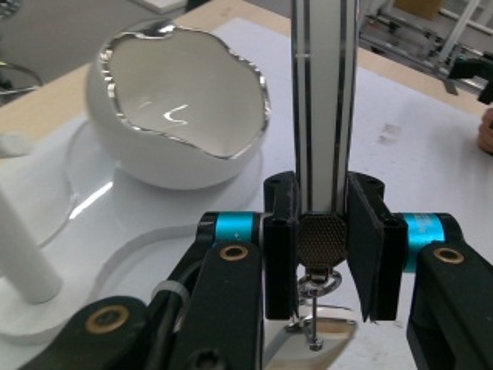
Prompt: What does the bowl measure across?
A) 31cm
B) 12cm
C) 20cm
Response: B) 12cm

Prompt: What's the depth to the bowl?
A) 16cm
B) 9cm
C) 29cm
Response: C) 29cm

